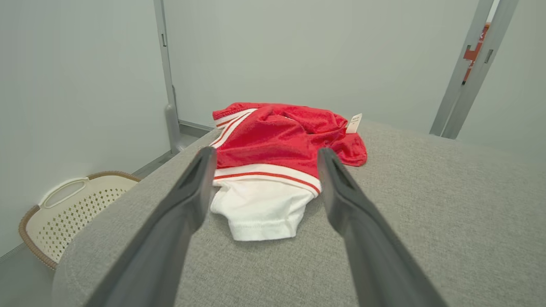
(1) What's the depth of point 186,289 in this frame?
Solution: Point 186,289 sits about 22.2 centimeters away.
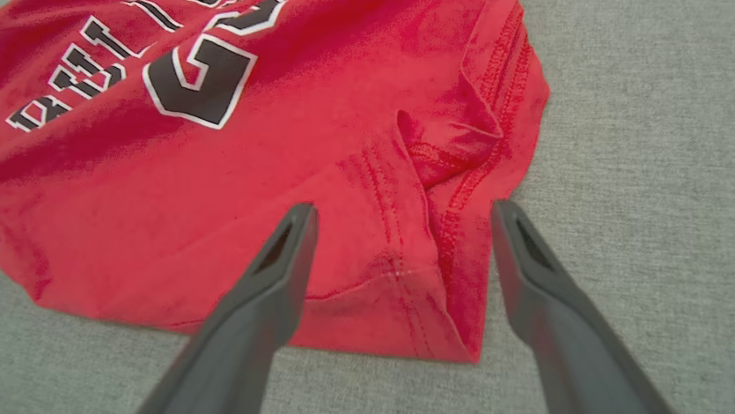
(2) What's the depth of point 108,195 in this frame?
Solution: Point 108,195 sits about 21.0 centimeters away.
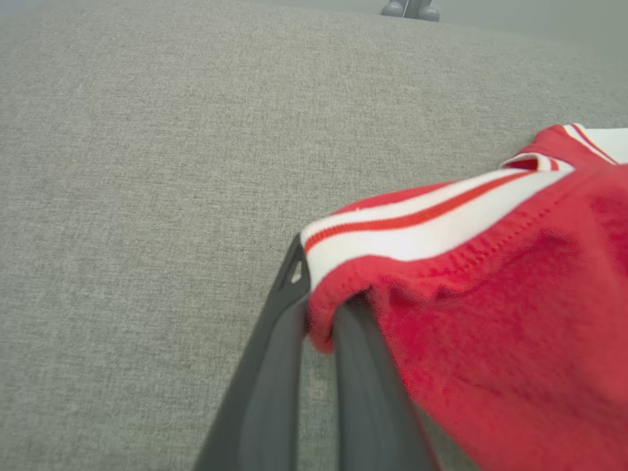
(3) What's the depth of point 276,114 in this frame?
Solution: Point 276,114 sits about 19.8 centimeters away.
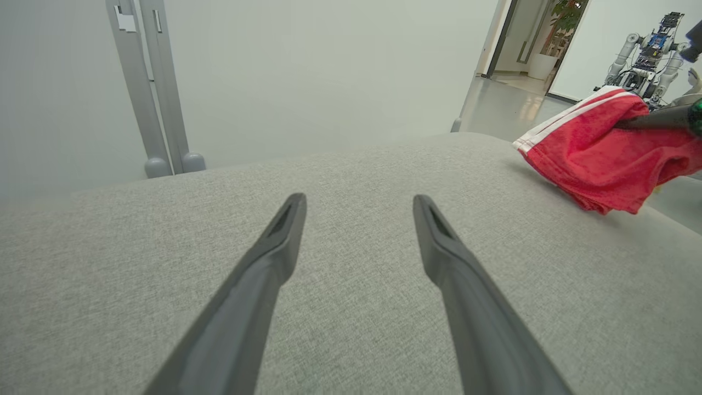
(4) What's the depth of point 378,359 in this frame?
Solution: Point 378,359 sits about 14.1 centimeters away.
